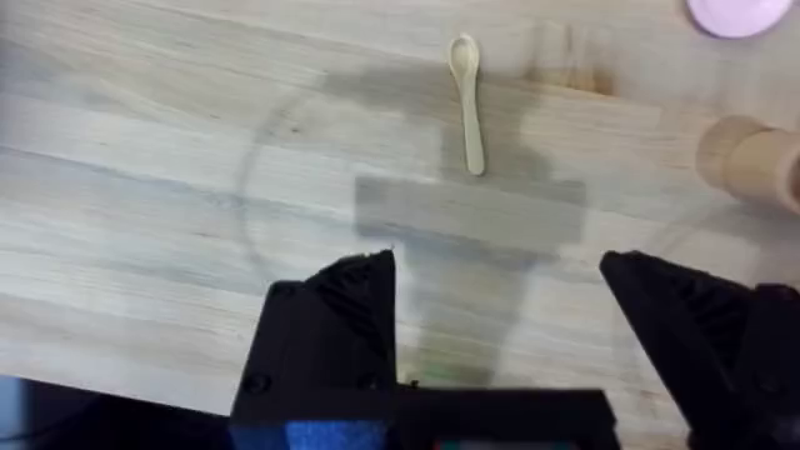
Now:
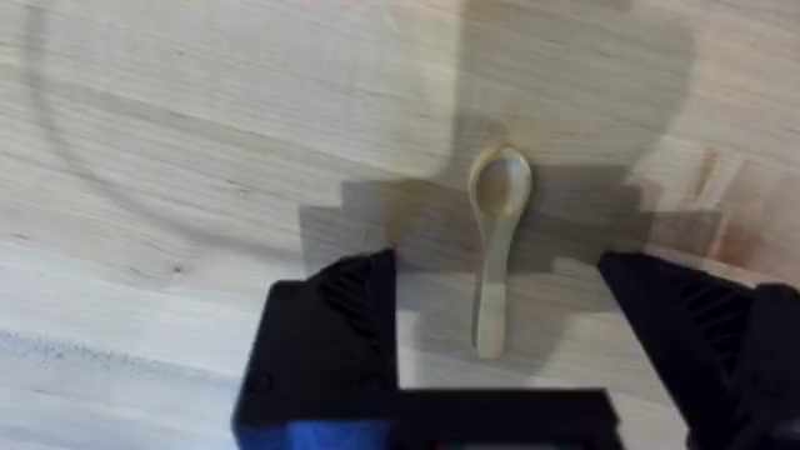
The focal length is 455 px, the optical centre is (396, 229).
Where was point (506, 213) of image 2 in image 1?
[470, 72]
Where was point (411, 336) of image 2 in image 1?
[428, 167]
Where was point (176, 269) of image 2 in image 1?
[294, 130]
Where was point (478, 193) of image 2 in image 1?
[452, 60]
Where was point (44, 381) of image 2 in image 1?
[206, 226]
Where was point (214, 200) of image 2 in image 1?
[317, 82]
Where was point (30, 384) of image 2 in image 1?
[198, 229]
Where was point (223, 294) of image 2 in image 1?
[318, 145]
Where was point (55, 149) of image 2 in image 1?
[242, 61]
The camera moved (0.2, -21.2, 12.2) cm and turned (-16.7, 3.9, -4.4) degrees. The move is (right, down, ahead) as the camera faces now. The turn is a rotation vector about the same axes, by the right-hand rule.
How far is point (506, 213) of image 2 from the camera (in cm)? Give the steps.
Match in image 1: (470, 72)
Lens distortion: small
Without the rotation = (470, 72) rotated by (16.7, -3.9, 4.4) degrees = (467, -89)
Shift in y = -89 − 213 = -302 px
Pixels from centre = -89 − 229 = -318 px
Depth = (focal length × move down − pixels from centre × move ahead) / shift = (455 × (-21.2) − (-318) × 12.2) / (-302) = (-9646 − (-3879.6)) / (-302) = -5766.4 / (-302) = 19.1 cm
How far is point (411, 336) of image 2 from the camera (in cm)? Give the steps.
Match in image 1: (428, 167)
Lens distortion: small
Without the rotation = (428, 167) rotated by (16.7, -3.9, 4.4) degrees = (409, 24)
Shift in y = 24 − 336 = -312 px
Pixels from centre = 24 − 229 = -205 px
Depth = (focal length × move down − pixels from centre × move ahead) / shift = (455 × (-21.2) − (-205) × 12.2) / (-312) = (-9646 − (-2501)) / (-312) = -7145 / (-312) = 22.9 cm
